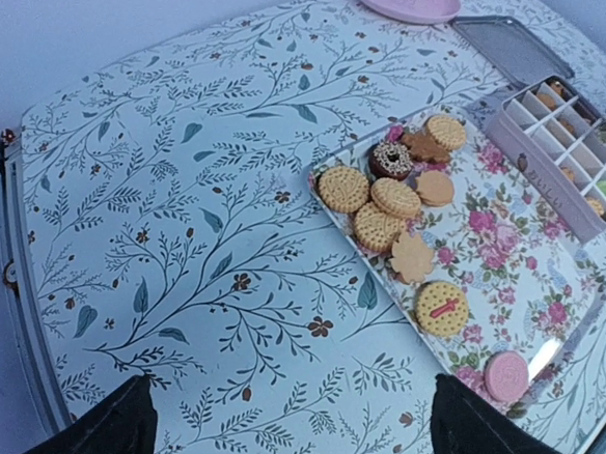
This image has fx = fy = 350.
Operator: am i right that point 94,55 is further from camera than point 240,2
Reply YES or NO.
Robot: NO
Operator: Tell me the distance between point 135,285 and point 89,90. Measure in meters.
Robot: approximately 0.306 meters
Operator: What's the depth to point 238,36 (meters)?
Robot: approximately 0.454 meters
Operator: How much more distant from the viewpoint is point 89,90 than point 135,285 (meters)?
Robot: approximately 0.117 meters
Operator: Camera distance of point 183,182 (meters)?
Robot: approximately 0.337 meters
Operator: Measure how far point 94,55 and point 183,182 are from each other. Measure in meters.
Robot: approximately 0.278 meters
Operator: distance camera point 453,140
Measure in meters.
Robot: approximately 0.356 meters
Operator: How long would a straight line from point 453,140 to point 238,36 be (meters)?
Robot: approximately 0.329 meters
